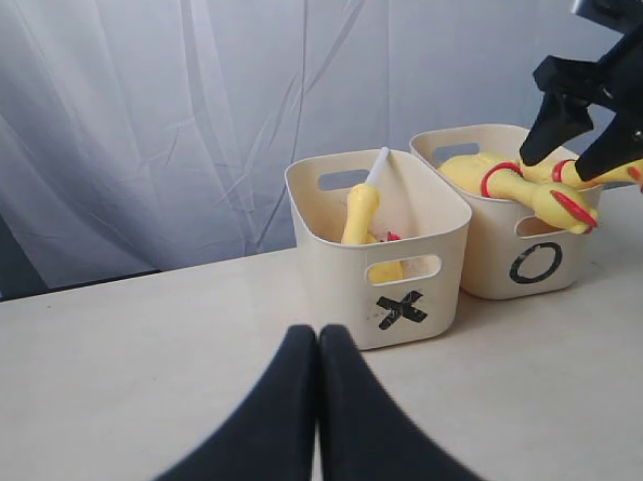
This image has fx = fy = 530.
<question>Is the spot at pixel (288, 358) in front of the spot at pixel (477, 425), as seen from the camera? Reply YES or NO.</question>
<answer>YES</answer>
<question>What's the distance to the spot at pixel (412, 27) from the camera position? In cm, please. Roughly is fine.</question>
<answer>Looking through the camera, the spot at pixel (412, 27) is about 80 cm away.</answer>
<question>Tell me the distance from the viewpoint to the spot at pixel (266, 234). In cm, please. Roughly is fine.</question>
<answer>Relative to the camera, the spot at pixel (266, 234) sits at a depth of 95 cm.</answer>
